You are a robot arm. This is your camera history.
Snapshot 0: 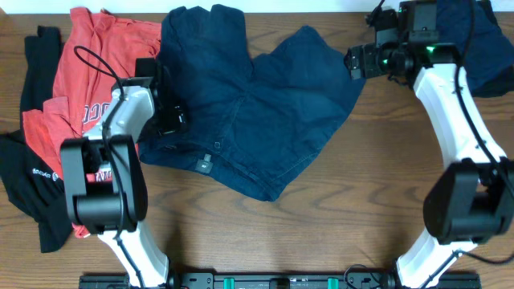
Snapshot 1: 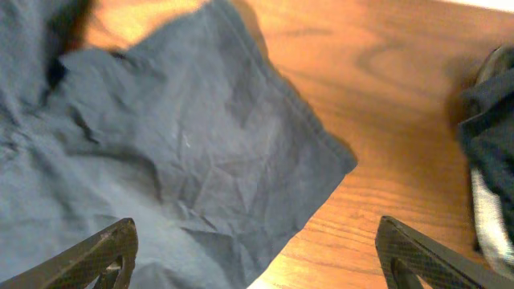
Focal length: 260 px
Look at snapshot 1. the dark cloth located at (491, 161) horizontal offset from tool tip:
right: 7.4 inches
